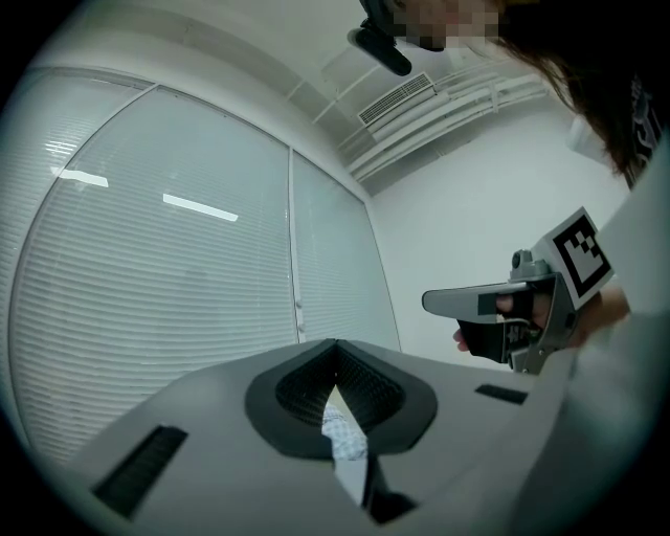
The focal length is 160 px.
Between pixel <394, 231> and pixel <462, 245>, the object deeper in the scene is pixel <394, 231>.
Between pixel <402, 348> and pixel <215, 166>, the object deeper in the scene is pixel <402, 348>.
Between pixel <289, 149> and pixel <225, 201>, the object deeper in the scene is pixel <289, 149>.
